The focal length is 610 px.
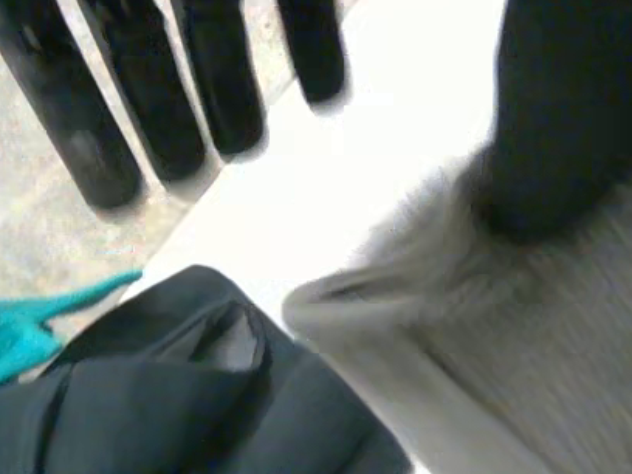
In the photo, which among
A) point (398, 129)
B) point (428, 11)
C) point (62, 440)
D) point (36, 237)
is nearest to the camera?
point (62, 440)

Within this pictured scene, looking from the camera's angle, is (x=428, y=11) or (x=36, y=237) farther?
(x=36, y=237)

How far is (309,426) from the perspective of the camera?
0.17 meters

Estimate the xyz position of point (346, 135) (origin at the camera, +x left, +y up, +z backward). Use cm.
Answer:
(-1.8, 6.0, -36.2)

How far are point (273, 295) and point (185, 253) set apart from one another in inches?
7.99

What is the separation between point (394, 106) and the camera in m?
0.33

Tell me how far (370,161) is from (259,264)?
86 mm

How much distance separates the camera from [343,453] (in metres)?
0.17

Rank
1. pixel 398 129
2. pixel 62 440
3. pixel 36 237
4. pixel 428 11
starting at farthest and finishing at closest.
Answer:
pixel 36 237 > pixel 428 11 > pixel 398 129 > pixel 62 440

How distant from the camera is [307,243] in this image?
0.31 m

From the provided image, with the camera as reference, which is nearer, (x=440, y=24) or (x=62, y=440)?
(x=62, y=440)

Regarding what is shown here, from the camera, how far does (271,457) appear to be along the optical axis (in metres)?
0.16

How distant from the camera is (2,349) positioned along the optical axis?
0.24 metres

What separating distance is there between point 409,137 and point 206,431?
173mm

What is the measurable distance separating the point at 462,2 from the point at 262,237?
17.8 centimetres

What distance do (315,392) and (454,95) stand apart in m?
0.17

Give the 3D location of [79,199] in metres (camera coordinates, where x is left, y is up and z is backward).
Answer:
(0.213, 0.034, -0.541)

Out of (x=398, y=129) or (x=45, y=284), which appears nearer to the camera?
(x=398, y=129)

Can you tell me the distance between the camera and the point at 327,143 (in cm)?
37.9

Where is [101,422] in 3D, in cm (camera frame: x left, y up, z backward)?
(6.2, -5.4, -17.5)

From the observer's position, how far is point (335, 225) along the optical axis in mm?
299

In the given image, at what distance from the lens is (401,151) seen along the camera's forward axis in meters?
0.29

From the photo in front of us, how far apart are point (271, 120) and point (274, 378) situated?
0.35 meters
